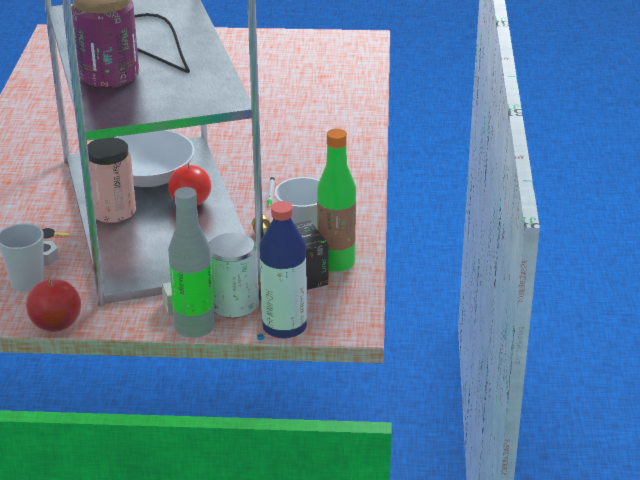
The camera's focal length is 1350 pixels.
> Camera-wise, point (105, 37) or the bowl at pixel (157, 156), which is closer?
For point (105, 37) versus the bowl at pixel (157, 156), closer to the camera is point (105, 37).
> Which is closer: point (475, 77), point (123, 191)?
Out of point (475, 77) and point (123, 191), closest to the camera is point (123, 191).
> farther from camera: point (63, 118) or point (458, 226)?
Given point (63, 118) and point (458, 226), the farther one from the lens is point (458, 226).
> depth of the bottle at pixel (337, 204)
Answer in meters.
The camera sees the bottle at pixel (337, 204) at a depth of 2.05 meters.
